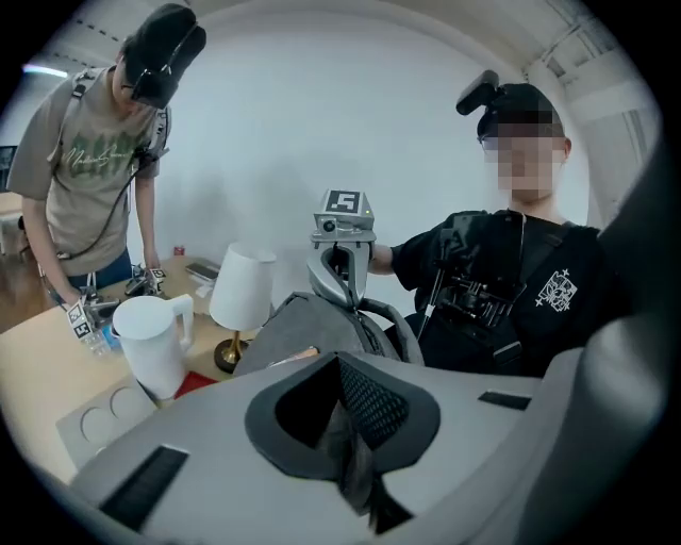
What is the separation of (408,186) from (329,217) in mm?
559

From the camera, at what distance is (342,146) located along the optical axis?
0.570 meters

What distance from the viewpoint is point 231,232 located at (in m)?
0.641

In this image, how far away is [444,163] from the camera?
0.568m

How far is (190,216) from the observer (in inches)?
24.12

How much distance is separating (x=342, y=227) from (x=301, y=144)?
1.959 feet

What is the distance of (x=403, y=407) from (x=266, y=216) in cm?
72.7

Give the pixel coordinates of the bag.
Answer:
(303, 333)

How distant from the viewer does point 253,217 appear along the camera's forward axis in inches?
24.89

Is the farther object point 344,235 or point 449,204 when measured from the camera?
point 449,204

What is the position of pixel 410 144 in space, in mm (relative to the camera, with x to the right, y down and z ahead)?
(315, -545, 556)

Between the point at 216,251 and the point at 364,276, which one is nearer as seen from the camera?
the point at 364,276

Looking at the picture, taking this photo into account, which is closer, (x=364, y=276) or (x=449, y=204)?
(x=364, y=276)

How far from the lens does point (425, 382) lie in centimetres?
6.0

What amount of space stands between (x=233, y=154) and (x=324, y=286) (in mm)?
817

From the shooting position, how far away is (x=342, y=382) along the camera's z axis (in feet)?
0.295

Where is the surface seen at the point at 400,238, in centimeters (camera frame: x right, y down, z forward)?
(26.8, -13.2, 64.9)

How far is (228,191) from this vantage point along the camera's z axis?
60.0cm
